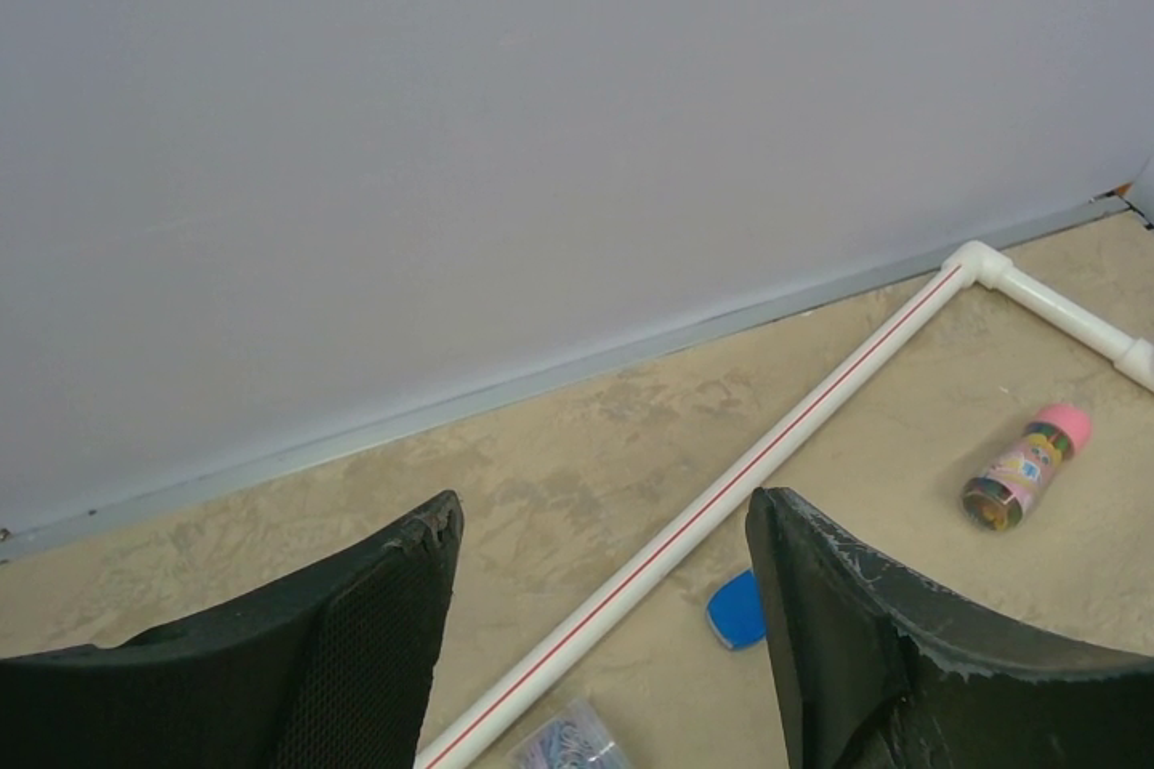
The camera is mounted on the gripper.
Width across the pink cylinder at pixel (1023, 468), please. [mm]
37 mm
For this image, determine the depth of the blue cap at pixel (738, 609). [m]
0.461 m
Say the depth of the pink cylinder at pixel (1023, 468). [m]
0.505 m
